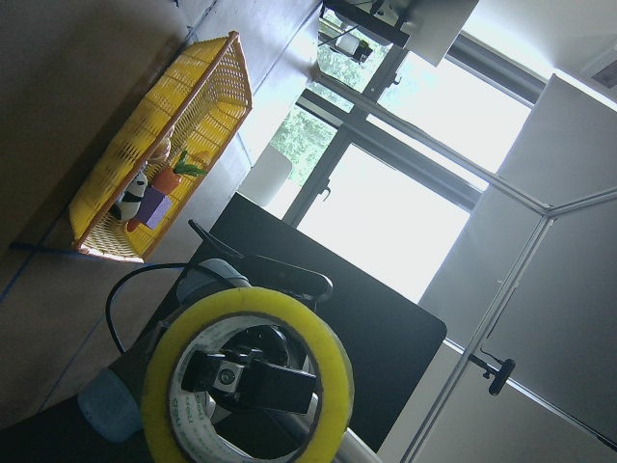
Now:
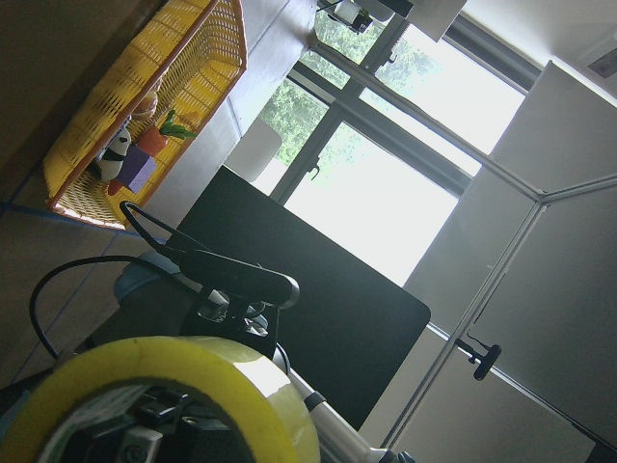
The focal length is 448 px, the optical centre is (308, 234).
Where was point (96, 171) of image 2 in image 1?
[117, 212]
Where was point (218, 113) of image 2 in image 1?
[228, 149]
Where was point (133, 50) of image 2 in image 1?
[147, 103]
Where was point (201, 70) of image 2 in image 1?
[210, 112]
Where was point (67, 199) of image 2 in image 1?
[90, 239]
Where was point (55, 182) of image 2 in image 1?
[80, 225]
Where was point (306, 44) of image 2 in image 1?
[309, 77]
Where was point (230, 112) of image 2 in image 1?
[240, 145]
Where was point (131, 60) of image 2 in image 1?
[146, 112]
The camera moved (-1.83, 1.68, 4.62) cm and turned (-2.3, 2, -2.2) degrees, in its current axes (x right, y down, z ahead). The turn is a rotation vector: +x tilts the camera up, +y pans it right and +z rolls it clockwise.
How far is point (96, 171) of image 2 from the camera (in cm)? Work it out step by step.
Same point in image 1: (117, 212)
Lens distortion: small
With the camera's turn undone = (117, 212) rotated by (2.3, -2, 2.2) degrees = (99, 186)
Parallax in y = 186 − 171 = 15 px
Pixels from centre = 186 − 234 = -48 px
Depth = (focal length × move down − pixels from centre × move ahead) / parallax = (448 × 1.68 − (-48) × 4.62) / 15 = (752.64 − (-221.76)) / 15 = 974.4 / 15 = 65.0 cm
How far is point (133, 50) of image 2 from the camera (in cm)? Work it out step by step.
Same point in image 1: (147, 103)
Lens distortion: small
With the camera's turn undone = (147, 103) rotated by (2.3, -2, 2.2) degrees = (133, 75)
Parallax in y = 75 − 50 = 25 px
Pixels from centre = 75 − 234 = -159 px
Depth = (focal length × move down − pixels from centre × move ahead) / parallax = (448 × 1.68 − (-159) × 4.62) / 25 = (752.64 − (-734.58)) / 25 = 1487.22 / 25 = 59.5 cm
